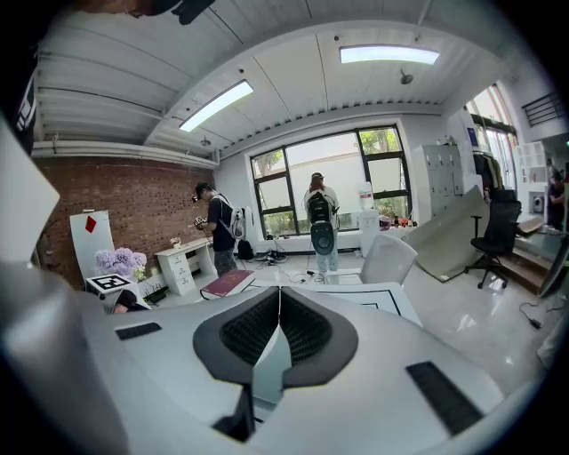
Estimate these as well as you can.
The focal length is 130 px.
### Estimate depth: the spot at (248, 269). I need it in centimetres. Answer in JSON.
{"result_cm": 267}

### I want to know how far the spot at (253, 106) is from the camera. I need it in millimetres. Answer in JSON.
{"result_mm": 1849}

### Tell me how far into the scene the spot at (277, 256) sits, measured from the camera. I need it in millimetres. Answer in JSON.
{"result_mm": 2950}

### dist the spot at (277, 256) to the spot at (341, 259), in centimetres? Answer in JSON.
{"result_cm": 136}

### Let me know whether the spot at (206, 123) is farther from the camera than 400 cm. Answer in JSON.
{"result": false}

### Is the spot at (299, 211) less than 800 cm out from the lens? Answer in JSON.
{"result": true}

